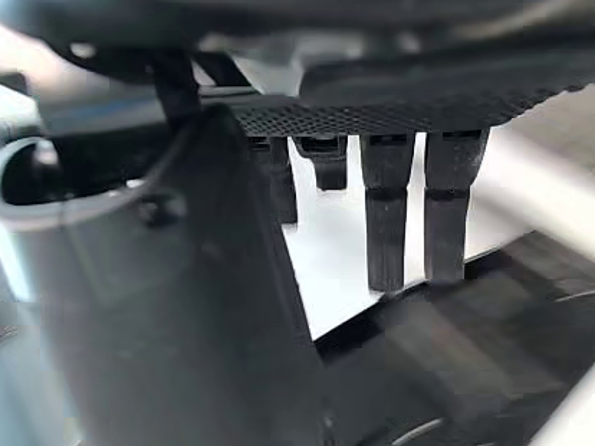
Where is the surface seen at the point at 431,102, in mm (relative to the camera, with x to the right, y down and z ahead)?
(24, -21, 77)

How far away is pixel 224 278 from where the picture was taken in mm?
56

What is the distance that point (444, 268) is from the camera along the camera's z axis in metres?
0.144

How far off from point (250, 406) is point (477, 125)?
0.070 metres

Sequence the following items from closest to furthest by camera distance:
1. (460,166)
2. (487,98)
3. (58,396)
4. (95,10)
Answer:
(95,10)
(487,98)
(460,166)
(58,396)

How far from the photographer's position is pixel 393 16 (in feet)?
0.157

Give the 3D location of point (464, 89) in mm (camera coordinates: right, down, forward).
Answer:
(24, -19, 62)

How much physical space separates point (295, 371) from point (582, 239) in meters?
0.565

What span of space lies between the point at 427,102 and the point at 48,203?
0.059 metres

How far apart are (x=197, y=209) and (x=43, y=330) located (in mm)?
24

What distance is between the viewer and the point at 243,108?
0.081m

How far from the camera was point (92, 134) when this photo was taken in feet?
0.183

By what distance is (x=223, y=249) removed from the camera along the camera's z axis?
56 millimetres

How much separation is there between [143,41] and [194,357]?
37 millimetres

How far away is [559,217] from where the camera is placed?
1.816ft

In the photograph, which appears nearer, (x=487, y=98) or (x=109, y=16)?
(x=109, y=16)

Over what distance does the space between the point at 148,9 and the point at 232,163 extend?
1.8 centimetres

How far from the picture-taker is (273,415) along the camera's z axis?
0.207 ft

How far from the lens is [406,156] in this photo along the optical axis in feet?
0.430

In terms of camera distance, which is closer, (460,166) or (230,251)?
(230,251)

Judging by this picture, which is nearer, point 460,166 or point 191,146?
point 191,146

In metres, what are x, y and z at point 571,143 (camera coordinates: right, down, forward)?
(0.367, -0.107, 0.561)

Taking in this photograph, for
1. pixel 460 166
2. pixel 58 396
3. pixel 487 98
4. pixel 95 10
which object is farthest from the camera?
pixel 58 396
